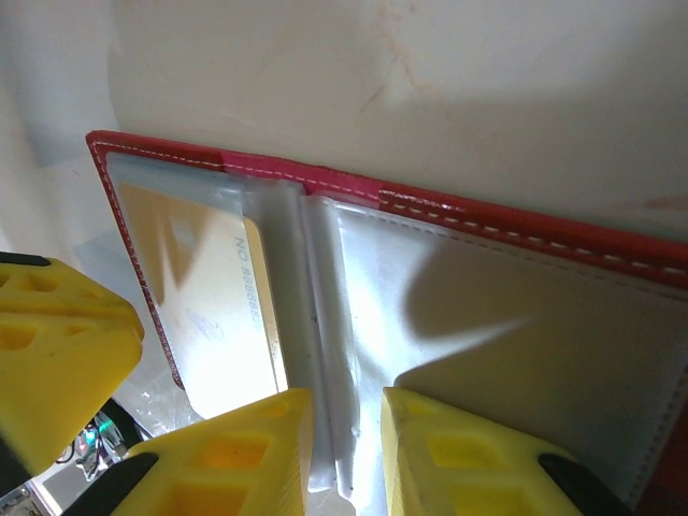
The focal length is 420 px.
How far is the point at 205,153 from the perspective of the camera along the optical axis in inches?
3.80

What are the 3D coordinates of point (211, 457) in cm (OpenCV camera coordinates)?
(-2.2, 3.4, 7.1)

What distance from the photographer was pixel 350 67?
6.5cm

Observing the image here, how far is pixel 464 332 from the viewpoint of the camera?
7.1cm

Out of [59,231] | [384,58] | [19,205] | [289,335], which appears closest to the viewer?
[384,58]

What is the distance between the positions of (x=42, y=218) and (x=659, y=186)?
10.16 inches

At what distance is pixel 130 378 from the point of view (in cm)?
25.6

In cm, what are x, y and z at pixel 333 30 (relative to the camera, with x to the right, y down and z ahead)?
(-0.1, -3.5, 6.4)

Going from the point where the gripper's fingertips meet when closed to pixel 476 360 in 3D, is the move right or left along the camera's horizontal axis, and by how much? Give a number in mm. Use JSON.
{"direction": "right", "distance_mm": 22}

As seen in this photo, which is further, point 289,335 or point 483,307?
point 289,335

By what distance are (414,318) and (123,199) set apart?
8.4 cm

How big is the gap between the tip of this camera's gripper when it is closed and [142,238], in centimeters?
7.1

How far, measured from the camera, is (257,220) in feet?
0.264

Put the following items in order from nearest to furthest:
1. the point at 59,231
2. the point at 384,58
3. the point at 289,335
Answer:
the point at 384,58 → the point at 289,335 → the point at 59,231

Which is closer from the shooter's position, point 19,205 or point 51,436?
point 51,436

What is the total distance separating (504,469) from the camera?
0.061 metres

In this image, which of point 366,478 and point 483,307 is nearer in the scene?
point 483,307

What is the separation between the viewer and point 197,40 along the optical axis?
0.277 feet

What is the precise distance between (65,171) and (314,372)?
13.8 centimetres

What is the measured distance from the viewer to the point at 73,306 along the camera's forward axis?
0.403 feet

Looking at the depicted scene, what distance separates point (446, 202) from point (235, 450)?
0.054 meters

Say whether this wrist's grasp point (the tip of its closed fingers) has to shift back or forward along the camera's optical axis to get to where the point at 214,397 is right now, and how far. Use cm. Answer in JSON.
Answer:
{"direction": "forward", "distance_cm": 3.9}

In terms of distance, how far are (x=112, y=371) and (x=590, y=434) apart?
11.9 cm

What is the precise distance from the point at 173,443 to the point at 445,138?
0.206ft

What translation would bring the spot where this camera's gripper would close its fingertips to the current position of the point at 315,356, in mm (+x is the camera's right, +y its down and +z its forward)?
(-7, -11, 1)

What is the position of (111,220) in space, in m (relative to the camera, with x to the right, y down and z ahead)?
(-0.087, -0.014, 0.158)

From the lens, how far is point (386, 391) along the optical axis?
0.086 metres
